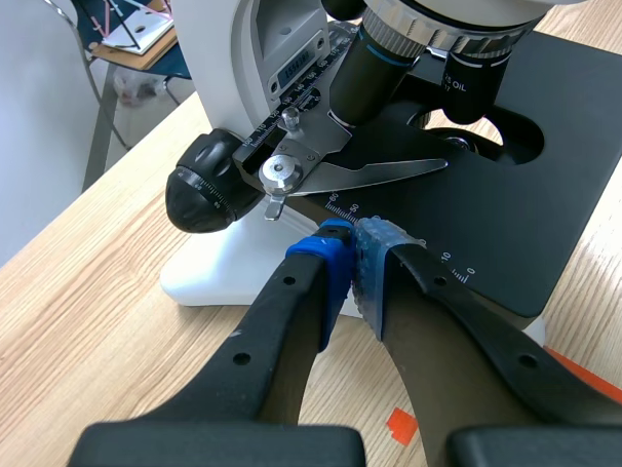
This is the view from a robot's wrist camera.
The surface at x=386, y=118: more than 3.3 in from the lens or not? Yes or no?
Yes
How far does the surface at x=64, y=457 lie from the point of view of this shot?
Approx. 12.1 in
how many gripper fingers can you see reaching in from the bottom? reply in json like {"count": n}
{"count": 2}
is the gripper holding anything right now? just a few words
nothing visible, fingertips closed together
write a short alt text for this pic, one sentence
a robot gripper with blue-wrapped fingertips reaches toward the stage of a microscope on a light wooden table.
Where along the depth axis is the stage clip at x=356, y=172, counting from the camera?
Approx. 6.5 in
